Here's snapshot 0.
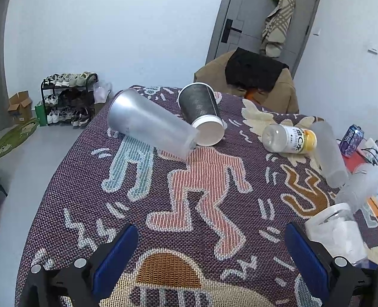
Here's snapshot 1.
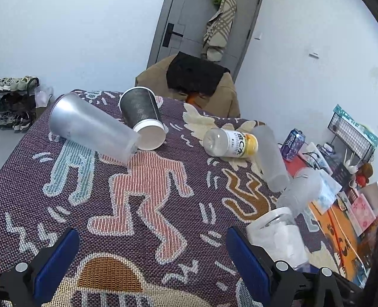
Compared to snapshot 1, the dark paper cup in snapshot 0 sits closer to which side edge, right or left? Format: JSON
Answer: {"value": "right"}
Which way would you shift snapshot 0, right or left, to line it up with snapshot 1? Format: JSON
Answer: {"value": "left"}
